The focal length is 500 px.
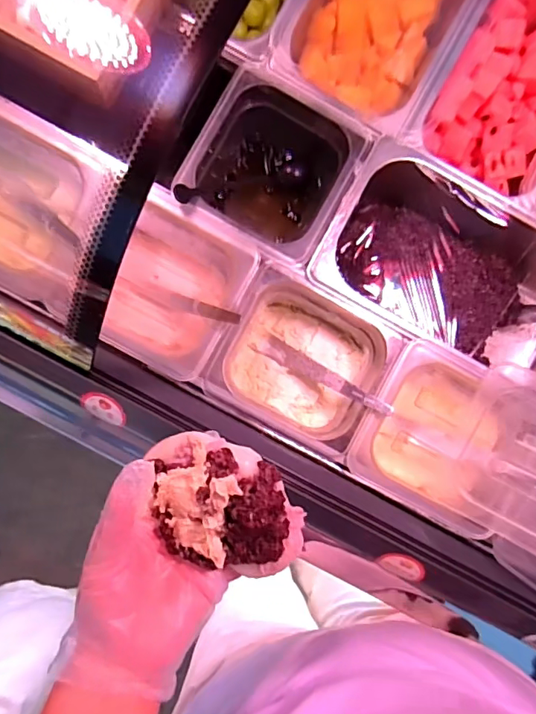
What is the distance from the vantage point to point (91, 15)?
51.1 cm

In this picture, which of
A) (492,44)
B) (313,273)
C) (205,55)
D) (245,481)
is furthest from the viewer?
(492,44)

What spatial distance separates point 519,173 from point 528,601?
46.3 cm

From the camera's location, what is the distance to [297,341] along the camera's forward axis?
592mm

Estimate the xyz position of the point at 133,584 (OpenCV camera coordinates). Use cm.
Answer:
(-8.6, 14.7, 31.0)

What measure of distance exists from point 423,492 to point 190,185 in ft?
1.34

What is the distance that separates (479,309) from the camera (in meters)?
0.59

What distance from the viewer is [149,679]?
30.9 centimetres

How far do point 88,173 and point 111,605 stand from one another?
1.315ft

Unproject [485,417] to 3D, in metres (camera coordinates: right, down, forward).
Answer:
(0.226, 0.066, 0.533)

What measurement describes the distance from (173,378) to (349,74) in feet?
1.32

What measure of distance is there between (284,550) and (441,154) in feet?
1.57

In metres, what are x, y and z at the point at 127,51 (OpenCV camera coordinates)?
(-0.134, -0.286, 0.495)

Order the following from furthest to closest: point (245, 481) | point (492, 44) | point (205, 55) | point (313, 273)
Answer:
point (492, 44) → point (313, 273) → point (205, 55) → point (245, 481)

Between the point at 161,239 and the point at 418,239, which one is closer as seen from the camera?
the point at 161,239

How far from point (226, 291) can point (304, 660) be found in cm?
35.8

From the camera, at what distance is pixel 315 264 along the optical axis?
0.53m

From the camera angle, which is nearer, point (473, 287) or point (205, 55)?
point (205, 55)

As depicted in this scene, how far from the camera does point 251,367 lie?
0.60m

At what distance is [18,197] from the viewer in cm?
52.0

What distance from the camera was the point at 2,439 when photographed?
50.88 inches

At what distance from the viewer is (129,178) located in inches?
15.10

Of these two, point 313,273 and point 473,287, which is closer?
point 313,273
